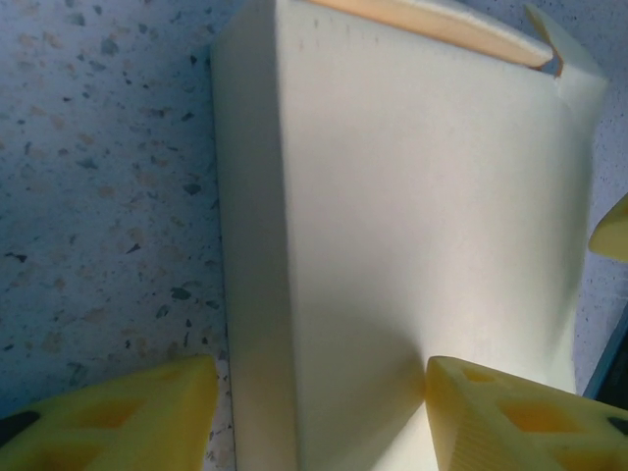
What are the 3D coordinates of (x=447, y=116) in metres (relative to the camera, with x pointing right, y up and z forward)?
(0.032, 0.029, 0.092)

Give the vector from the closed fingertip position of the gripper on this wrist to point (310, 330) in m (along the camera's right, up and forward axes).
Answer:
(-0.002, 0.017, -0.022)

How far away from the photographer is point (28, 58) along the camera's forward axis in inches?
2.90

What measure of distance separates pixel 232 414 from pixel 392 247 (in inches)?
2.63

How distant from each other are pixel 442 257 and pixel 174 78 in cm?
7.8

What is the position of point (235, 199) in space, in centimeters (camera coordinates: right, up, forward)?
(-1.8, 0.8, 8.7)

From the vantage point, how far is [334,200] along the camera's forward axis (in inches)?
2.86

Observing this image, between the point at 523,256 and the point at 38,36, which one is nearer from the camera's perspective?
the point at 38,36

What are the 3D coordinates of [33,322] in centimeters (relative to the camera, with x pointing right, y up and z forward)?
(-5.7, -1.8, 7.7)

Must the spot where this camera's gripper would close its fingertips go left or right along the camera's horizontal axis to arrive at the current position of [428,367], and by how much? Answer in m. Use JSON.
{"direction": "right", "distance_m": 0.025}

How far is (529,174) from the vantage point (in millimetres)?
120

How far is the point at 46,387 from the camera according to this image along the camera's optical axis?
79mm

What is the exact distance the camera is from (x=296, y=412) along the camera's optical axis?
72 millimetres

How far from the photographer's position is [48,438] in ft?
0.188

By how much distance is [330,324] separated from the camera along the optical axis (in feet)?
0.241

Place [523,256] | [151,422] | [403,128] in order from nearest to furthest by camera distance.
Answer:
[151,422]
[403,128]
[523,256]

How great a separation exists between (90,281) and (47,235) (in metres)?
0.013

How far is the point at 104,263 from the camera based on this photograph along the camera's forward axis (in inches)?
3.32

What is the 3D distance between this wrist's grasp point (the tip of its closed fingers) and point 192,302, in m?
0.037

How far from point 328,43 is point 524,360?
0.392 feet

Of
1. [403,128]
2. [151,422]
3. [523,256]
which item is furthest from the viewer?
[523,256]

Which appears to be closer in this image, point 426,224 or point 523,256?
point 426,224

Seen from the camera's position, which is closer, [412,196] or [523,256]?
[412,196]

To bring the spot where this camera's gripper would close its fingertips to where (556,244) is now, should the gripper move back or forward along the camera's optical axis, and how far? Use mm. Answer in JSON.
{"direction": "forward", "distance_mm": 45}

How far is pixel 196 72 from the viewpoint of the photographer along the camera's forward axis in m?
0.094

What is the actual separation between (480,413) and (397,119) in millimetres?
58
